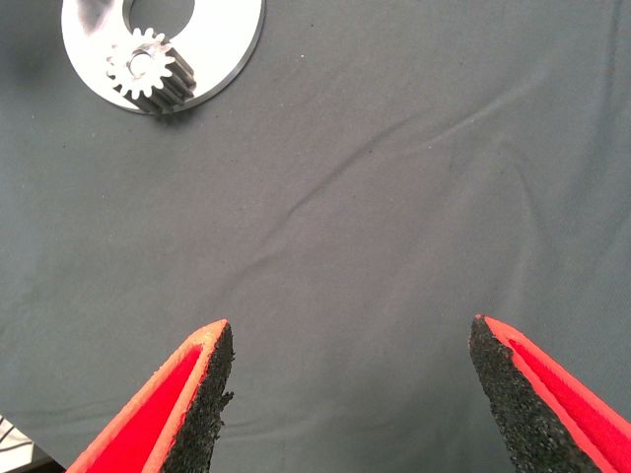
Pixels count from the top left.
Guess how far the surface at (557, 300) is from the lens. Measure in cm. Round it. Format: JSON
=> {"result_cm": 21}
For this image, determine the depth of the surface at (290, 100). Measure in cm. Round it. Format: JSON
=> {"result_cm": 23}
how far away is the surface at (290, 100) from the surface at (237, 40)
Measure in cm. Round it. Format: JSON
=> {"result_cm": 5}
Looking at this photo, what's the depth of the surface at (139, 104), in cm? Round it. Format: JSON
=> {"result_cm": 22}
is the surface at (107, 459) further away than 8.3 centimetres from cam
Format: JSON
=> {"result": false}
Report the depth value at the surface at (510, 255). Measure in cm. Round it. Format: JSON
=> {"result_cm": 21}
